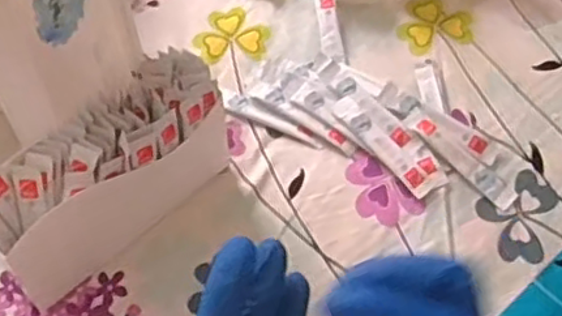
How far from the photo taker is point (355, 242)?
532 mm

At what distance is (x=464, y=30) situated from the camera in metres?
0.631

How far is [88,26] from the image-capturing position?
0.515 m

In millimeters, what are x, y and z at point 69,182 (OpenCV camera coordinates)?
(-124, 14, 453)

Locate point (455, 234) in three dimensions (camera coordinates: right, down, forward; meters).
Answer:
(0.123, 0.054, 0.539)

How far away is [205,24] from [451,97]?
0.697 feet

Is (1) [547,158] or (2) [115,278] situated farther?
(1) [547,158]

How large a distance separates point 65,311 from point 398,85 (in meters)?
0.293

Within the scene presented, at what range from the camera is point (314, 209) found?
54.6 cm

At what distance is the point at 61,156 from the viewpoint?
0.459 metres

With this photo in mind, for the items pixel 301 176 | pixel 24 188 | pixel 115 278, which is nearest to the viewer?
pixel 24 188

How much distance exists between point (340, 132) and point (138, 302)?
192 mm

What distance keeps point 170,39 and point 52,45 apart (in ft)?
0.549

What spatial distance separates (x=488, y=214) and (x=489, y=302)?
66 millimetres

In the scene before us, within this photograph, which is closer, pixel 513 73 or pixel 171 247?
pixel 171 247

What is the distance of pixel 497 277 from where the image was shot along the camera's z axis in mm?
526

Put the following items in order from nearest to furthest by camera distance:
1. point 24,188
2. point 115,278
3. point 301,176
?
1. point 24,188
2. point 115,278
3. point 301,176

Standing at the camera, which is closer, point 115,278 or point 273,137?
point 115,278

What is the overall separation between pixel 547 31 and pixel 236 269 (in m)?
0.403

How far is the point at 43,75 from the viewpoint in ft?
1.567

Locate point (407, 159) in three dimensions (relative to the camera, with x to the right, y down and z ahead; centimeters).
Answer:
(9.2, 0.1, 55.8)

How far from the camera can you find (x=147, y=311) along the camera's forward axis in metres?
0.493

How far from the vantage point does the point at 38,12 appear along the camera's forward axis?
17.89 inches
